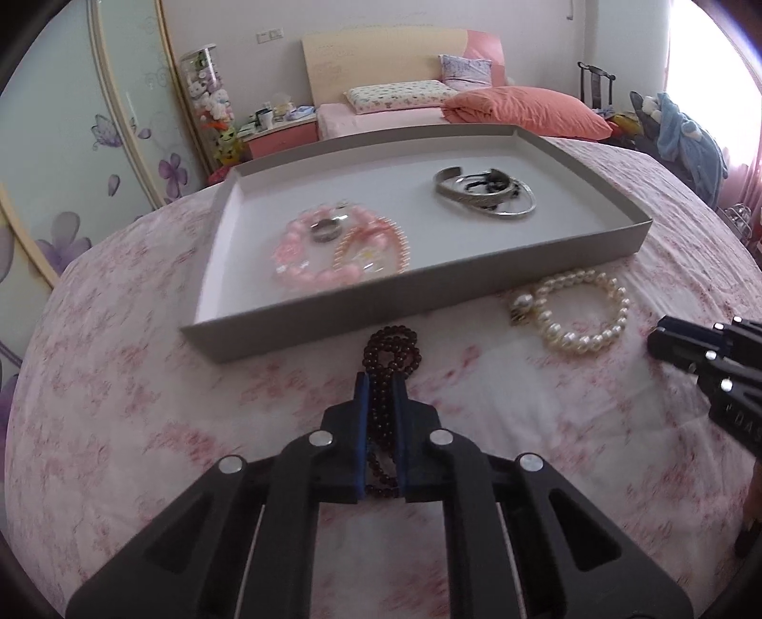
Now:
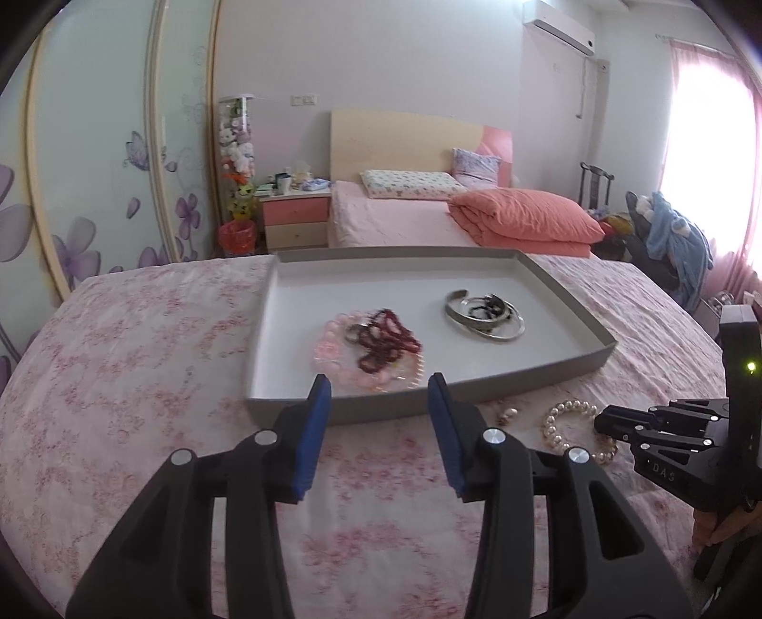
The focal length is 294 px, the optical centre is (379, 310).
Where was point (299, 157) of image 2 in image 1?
[277, 90]
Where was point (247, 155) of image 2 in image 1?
[223, 101]
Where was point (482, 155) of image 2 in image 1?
[471, 59]
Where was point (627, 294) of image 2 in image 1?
[649, 181]
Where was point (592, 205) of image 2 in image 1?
[595, 105]
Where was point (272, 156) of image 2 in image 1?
[249, 96]
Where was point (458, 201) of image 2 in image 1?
[451, 104]
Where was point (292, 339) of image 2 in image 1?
[252, 252]
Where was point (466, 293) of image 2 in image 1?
[460, 171]
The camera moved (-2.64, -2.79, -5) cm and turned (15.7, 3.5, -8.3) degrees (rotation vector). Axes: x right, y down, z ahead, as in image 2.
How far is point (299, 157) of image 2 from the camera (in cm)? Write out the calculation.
In image 1: (277, 90)
Lens distortion: too large to triangulate
Depth by eye ≈ 187.3 cm
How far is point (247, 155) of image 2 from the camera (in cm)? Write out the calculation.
In image 1: (223, 101)
Lens distortion: too large to triangulate
Depth by eye ≈ 163.3 cm
